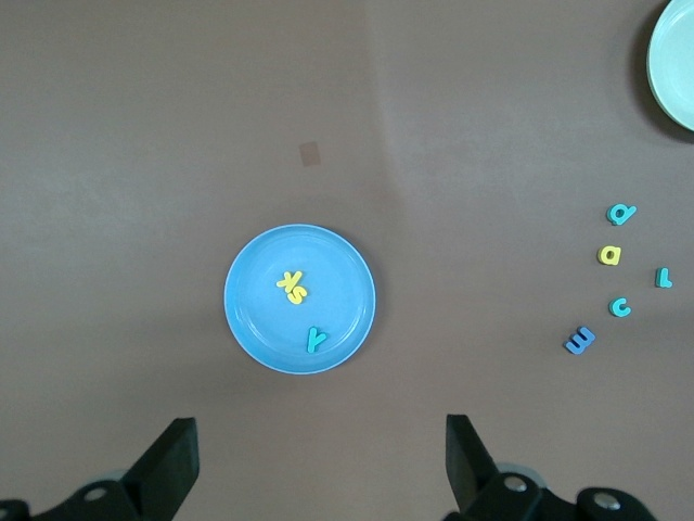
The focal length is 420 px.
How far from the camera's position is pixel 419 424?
0.58 meters

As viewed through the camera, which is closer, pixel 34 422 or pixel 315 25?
pixel 315 25

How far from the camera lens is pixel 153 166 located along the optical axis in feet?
1.83

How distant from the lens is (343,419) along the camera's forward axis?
0.58m

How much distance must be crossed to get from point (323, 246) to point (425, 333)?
7.12 inches

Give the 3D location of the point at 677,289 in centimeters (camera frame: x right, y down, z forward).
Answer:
(43.7, 3.2, 55.6)

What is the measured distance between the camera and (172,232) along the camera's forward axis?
565 mm

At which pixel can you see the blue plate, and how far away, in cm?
(255, 320), 56.5 cm

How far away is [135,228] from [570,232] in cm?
58.3

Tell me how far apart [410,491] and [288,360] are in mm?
257

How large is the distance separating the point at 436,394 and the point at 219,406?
303 millimetres

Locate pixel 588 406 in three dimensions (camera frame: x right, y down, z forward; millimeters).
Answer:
(328, 195, 575)

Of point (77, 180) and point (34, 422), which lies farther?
point (34, 422)

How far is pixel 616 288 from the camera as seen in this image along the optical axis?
558 millimetres

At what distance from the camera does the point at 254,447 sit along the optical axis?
1.945 ft

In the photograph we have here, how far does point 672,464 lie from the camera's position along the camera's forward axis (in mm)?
581

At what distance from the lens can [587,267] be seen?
556 millimetres
